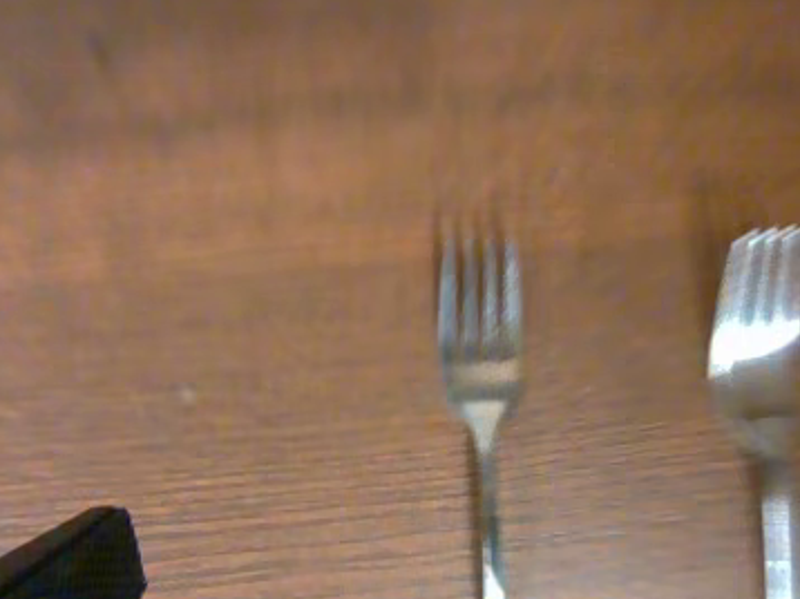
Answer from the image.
1. Distance of the fork at (758, 327) from the gripper fingertips in cm? Digits only.
16.5
